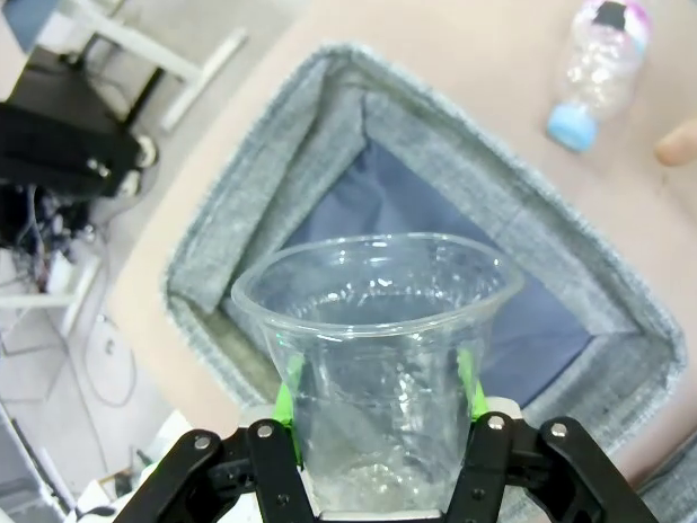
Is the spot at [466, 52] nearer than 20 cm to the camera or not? No
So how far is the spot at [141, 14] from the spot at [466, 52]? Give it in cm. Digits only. 200
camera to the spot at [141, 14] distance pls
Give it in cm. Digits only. 158
